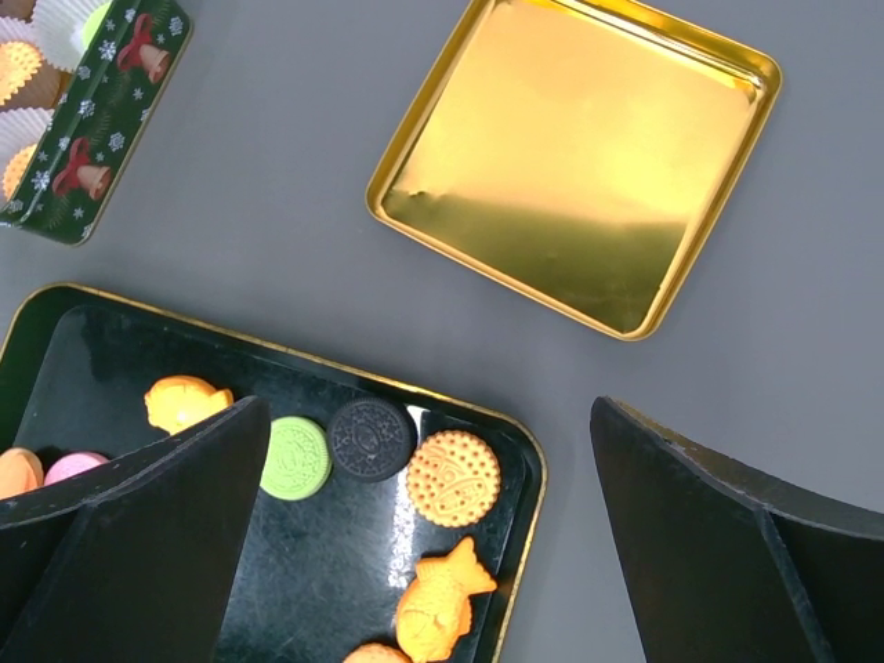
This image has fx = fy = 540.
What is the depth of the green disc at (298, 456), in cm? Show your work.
Physical size ≈ 4.4 cm
Endpoints: (290, 501), (306, 419)
Size in the image = √((306 - 290)² + (501 - 419)²) = 84 px
Depth = focal length · physical size / size in the image = 540 · 4.4 / 84 = 28.3 cm
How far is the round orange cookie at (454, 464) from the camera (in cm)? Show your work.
Physical size ≈ 4.7 cm
Endpoints: (454, 431), (454, 526)
Size in the image = 526 - 431 = 95 px
Depth = focal length · physical size / size in the image = 540 · 4.7 / 95 = 26.7 cm
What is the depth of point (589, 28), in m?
0.308
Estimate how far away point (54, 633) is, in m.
0.067
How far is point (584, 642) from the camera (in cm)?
27.0
